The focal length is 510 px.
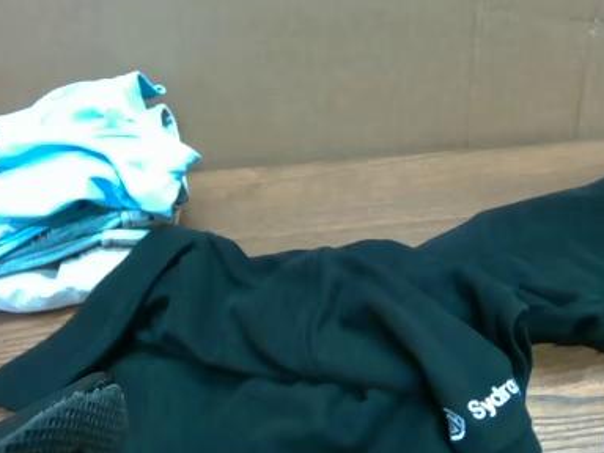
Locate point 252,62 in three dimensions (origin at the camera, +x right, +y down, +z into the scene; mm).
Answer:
(-54, -184, 582)

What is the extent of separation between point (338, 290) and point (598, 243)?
23.4cm

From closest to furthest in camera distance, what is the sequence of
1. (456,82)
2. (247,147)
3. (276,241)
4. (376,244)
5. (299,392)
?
(299,392) < (376,244) < (276,241) < (456,82) < (247,147)

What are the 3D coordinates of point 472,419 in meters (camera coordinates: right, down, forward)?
(0.085, 0.097, 0.247)

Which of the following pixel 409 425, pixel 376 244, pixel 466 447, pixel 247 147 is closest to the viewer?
pixel 466 447

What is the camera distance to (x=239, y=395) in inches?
12.17

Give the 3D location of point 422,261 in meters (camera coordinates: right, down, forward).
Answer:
(0.087, 0.026, 0.363)

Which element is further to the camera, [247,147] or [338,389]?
[247,147]

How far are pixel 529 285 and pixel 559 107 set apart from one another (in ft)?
1.119

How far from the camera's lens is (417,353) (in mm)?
281

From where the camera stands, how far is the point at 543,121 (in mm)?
607

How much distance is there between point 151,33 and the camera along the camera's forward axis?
0.570m

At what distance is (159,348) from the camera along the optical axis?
1.128ft

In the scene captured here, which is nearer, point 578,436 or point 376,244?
point 578,436

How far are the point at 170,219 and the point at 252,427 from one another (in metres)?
0.209

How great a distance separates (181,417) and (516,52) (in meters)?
0.515

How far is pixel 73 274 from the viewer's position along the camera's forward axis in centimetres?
40.8

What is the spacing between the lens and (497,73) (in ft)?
1.898

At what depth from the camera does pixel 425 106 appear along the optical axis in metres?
0.601

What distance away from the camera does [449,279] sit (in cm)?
34.5

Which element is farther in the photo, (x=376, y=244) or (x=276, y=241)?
(x=276, y=241)

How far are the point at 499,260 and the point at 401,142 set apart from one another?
0.272 m

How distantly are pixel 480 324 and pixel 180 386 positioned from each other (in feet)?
0.633
